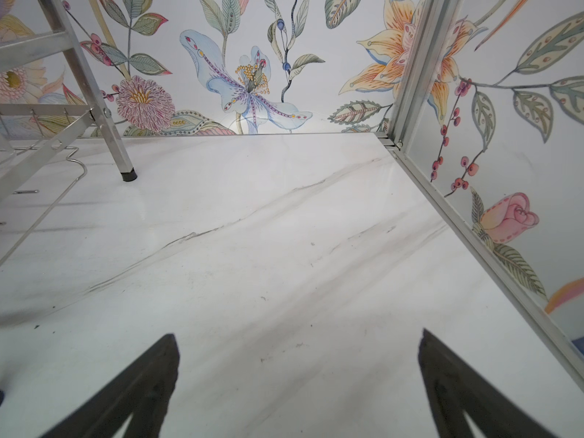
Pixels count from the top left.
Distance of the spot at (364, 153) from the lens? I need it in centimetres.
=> Approx. 39 centimeters
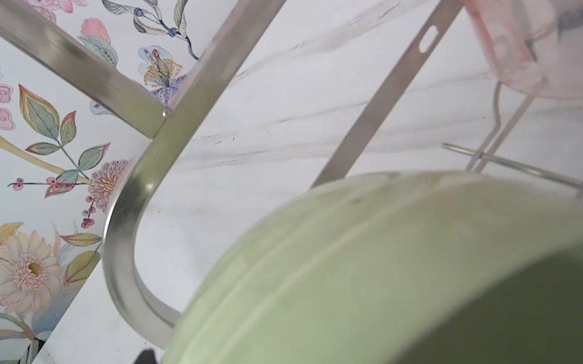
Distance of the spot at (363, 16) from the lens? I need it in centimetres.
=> Approx. 36 centimeters
